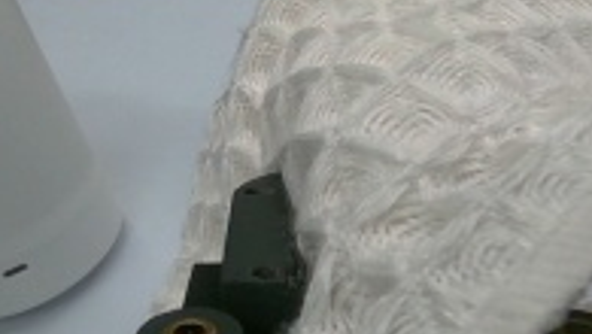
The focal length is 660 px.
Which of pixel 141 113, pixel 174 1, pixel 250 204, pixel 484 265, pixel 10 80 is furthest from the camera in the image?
pixel 174 1

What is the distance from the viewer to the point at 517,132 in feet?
0.248

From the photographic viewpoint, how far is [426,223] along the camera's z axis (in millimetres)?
75

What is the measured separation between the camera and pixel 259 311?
0.083m

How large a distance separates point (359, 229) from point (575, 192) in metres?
0.024

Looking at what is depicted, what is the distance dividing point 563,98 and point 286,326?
0.044 meters

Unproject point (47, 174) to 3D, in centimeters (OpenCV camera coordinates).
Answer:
(-9.2, 0.3, 24.4)

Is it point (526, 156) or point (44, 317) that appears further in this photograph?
point (44, 317)

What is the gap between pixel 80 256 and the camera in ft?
0.856

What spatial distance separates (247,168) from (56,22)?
0.446 m

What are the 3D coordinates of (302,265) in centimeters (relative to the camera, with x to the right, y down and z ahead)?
(0.1, 1.3, 8.6)

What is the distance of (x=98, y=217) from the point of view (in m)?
0.268

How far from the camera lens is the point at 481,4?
0.094m

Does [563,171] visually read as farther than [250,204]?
No

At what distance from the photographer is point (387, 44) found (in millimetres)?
94

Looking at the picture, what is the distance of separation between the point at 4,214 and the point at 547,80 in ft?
0.676

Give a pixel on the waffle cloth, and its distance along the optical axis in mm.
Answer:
[472,180], 74 mm

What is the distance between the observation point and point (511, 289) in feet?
0.211
